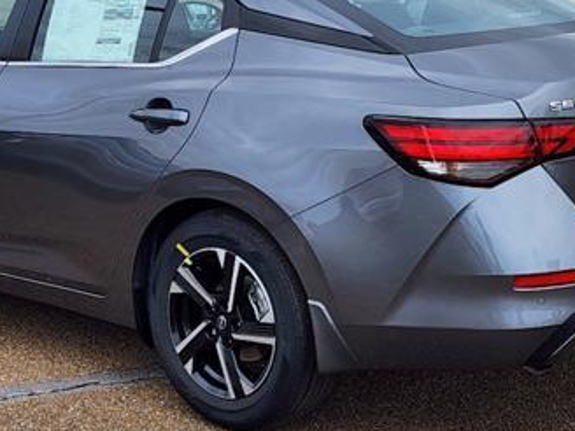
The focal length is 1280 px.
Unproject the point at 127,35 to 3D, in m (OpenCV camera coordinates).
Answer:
(-0.54, -0.60, 4.25)

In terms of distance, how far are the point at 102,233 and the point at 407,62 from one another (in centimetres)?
119

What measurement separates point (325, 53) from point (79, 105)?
0.92m

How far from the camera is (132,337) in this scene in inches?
196

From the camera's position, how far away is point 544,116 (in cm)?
339

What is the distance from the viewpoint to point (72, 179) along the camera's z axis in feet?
13.8

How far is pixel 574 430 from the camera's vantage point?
409 cm

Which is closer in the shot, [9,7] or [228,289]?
[228,289]

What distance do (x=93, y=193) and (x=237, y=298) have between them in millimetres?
644

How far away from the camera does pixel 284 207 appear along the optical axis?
11.9 feet

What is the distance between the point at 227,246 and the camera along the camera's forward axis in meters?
3.82

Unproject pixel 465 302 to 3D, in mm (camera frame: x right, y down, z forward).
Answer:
(476, 232, 3443)

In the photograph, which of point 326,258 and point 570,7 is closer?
point 326,258

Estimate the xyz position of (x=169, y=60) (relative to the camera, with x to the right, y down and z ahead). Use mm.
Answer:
(-379, -497, 4080)

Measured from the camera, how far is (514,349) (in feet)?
11.3

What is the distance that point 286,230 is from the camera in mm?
3640

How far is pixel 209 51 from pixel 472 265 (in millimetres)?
1137

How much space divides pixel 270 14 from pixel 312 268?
832mm

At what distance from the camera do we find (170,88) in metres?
4.00

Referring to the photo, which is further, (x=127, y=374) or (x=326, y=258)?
(x=127, y=374)

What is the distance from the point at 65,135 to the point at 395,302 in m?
1.34
